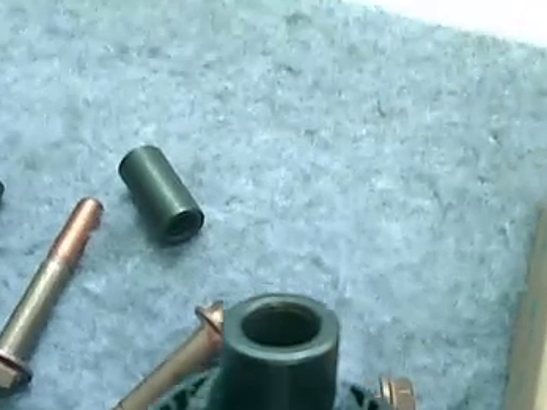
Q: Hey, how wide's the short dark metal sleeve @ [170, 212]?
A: 18 mm
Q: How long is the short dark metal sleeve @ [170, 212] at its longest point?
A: 37 mm
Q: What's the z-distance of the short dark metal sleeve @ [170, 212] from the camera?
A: 241 mm
